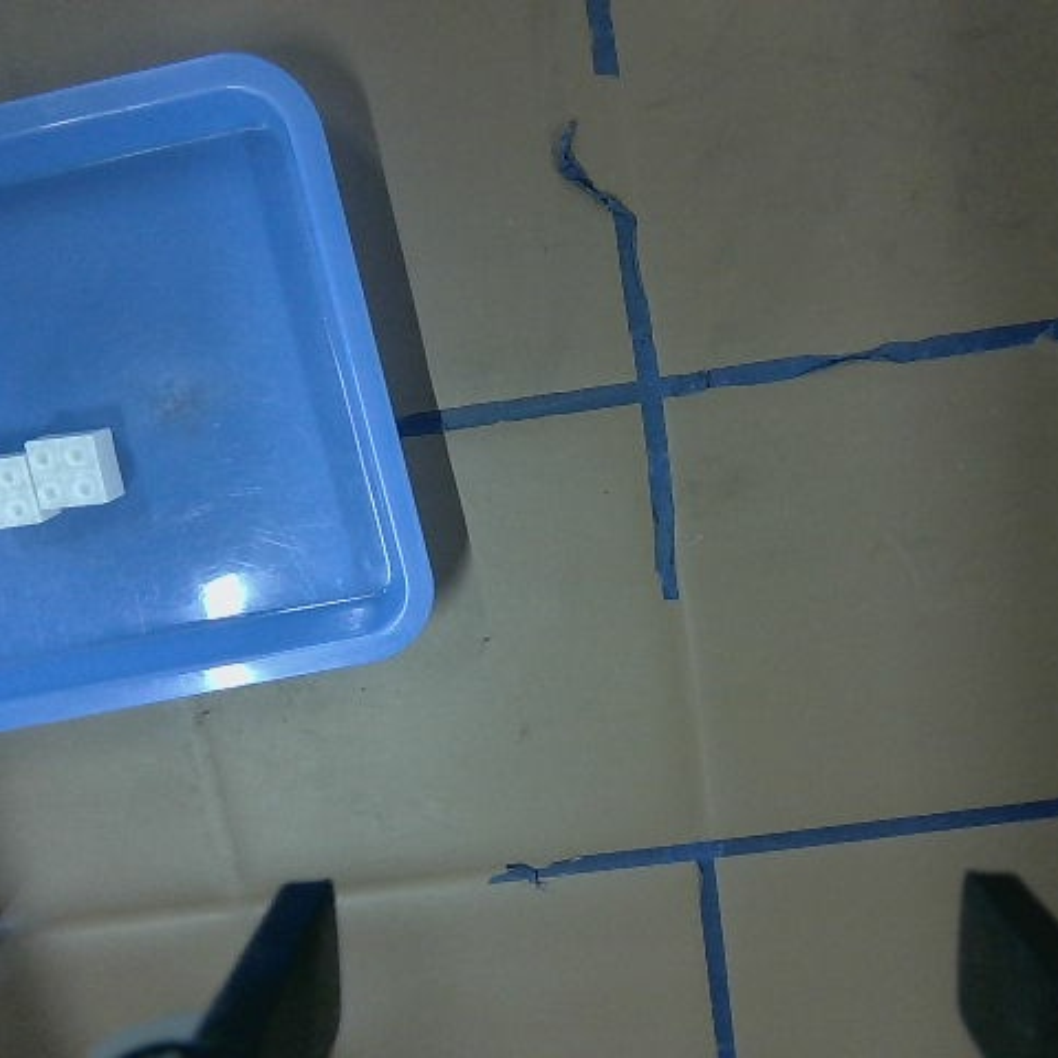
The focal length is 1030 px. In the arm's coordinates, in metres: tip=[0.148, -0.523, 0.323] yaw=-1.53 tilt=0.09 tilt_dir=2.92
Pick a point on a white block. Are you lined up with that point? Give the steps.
White block: pixel (73, 468)
Where the gripper would land: (609, 514)
Offset right in the image ~ -0.241 m
Offset up in the image ~ 0.031 m
Image right, in the arm's axes = (cos(yaw), sin(yaw)) = (cos(-1.53), sin(-1.53)) = (0.041, -0.999)
Image up, in the arm's axes = (-sin(yaw), cos(yaw)) = (0.999, 0.041)
Move = offset right * image right + offset up * image up = -0.241 * (0.041, -0.999) + 0.031 * (0.999, 0.041) = (0.021, 0.242) m
Target = tip + move = (0.148, -0.523) + (0.021, 0.242) = (0.169, -0.281) m
Distance to move = sqrt(0.021**2 + 0.242**2) = 0.243 m
Lined up (within 0.02 m)? 0.243 >= 0.02, so no
